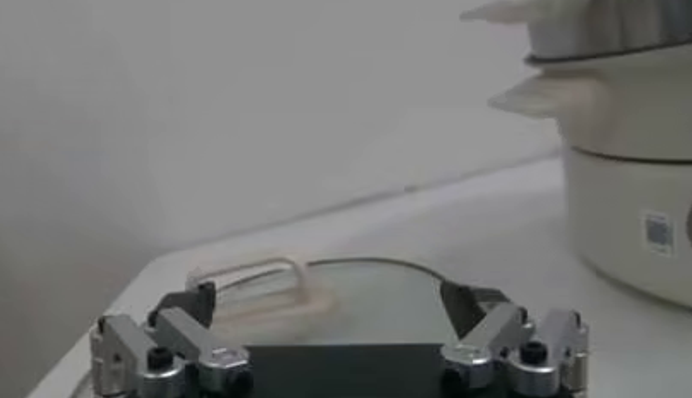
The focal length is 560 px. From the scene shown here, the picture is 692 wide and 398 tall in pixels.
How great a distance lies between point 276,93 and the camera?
2.300ft

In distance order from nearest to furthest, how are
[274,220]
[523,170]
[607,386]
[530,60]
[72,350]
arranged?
[607,386], [530,60], [72,350], [523,170], [274,220]

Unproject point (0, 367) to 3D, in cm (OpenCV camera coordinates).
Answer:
(-50.8, 24.8, 80.1)

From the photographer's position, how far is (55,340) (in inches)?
31.07

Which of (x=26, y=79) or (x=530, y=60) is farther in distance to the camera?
(x=26, y=79)

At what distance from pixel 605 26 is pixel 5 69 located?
702mm

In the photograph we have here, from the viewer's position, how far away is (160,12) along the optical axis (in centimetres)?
67.2

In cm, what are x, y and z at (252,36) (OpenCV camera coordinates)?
(-11.7, -20.2, 68.2)

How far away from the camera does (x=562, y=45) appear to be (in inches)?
13.02

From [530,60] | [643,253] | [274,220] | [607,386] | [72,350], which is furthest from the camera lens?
[274,220]

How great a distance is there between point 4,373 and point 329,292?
659 millimetres

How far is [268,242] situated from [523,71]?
37.4 centimetres

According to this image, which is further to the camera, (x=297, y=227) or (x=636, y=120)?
(x=297, y=227)

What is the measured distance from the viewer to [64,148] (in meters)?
0.715

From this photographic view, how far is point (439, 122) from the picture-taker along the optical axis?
28.10 inches

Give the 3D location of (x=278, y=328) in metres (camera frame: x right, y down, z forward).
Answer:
(-0.050, 0.093, 0.414)

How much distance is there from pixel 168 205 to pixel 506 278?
472 mm

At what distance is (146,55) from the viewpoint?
0.686 m

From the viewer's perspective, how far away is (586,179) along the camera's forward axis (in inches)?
14.28

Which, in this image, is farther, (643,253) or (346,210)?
(346,210)

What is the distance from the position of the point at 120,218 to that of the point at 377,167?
0.351 m

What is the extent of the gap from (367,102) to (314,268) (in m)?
0.256

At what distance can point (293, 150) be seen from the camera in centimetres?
72.1
